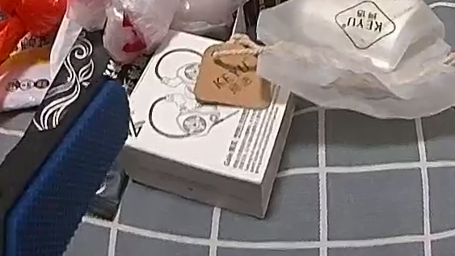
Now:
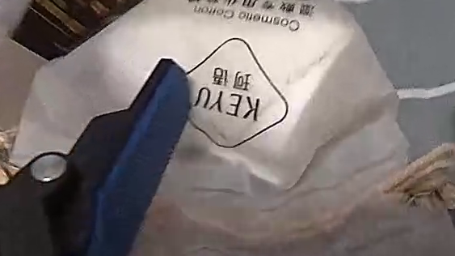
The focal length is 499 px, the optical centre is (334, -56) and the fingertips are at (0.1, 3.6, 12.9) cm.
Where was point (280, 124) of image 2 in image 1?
[390, 34]
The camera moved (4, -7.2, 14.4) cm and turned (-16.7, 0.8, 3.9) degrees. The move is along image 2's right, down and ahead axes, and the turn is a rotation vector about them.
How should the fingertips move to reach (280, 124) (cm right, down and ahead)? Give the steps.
In image 1: (390, 34)
Lens distortion: large, but it mostly cancels out here
Without the rotation = (390, 34) rotated by (16.7, -0.8, -3.9) degrees = (383, -116)
Disparity in y = -116 - 124 = -240 px
Pixels from centre = -116 - (-56) = -60 px
Depth = (focal length · move down - pixels from centre · move ahead) / disparity = (499 · (-7.2) - (-60) · 14.4) / (-240) = (-3592.8 - (-864)) / (-240) = -2728.8 / (-240) = 11.4 cm
Right of the camera ≈ -1.3 cm
Down from the camera ≈ 4.3 cm
From the fingertips = (right, down, depth) - fingertips = (-1.3, 4.3, 11.4) - (0.1, 3.6, 12.9) = (-1.4, 0.7, -1.5) cm
Between the fingers? yes
